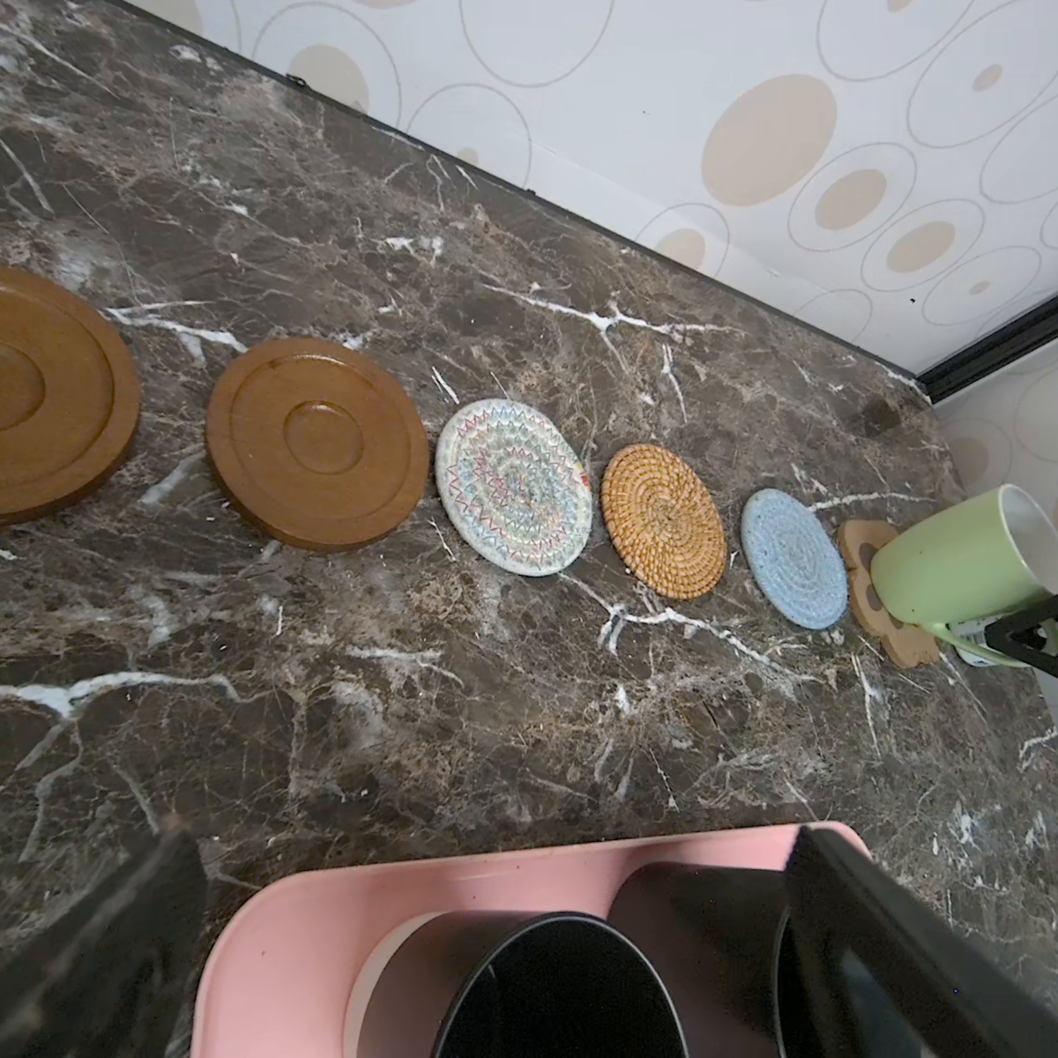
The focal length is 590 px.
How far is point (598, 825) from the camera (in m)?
0.305
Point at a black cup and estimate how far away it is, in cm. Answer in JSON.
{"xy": [547, 967], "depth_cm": 21.5}
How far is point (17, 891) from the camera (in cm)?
19.7
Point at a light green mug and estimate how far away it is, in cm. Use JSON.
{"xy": [972, 563], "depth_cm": 42.3}
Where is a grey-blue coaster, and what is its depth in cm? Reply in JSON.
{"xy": [795, 563], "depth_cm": 45.3}
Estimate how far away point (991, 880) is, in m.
0.438
